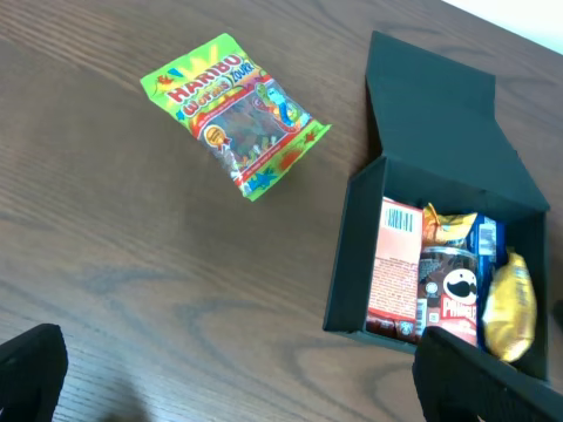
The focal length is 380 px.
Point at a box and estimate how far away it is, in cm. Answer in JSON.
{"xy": [446, 127], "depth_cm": 47.3}
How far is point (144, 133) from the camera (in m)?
0.431
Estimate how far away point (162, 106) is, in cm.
42.0
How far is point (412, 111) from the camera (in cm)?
47.5
